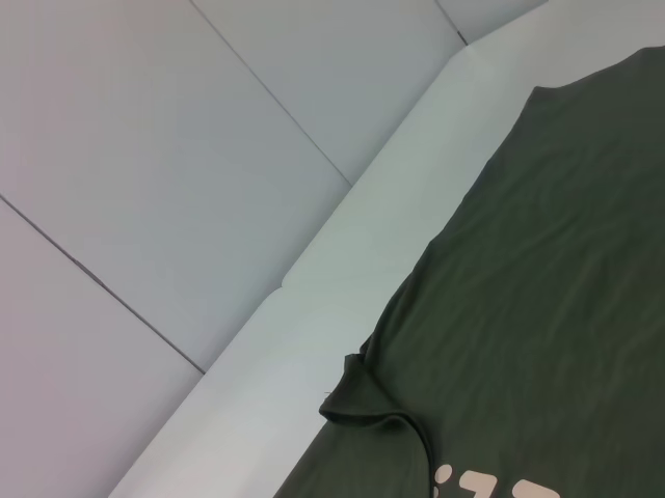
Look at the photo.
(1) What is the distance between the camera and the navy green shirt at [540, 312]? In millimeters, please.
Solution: roughly 458mm
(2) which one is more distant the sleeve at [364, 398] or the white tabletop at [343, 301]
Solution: the white tabletop
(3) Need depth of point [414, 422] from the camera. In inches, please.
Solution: roughly 18in
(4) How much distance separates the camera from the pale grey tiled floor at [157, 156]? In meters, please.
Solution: roughly 0.88m
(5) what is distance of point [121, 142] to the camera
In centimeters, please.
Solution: roughly 85cm
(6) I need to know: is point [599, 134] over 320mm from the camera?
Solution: yes
